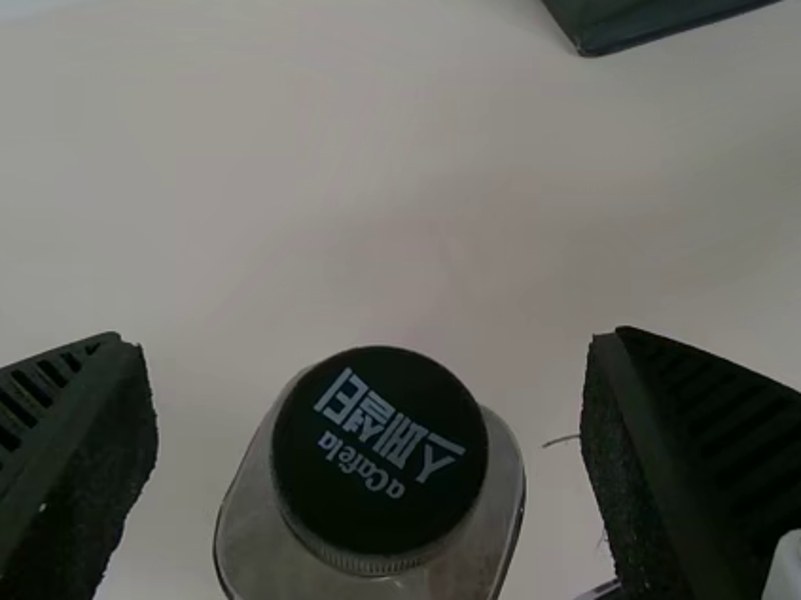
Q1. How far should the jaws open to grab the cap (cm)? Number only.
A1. 3.9

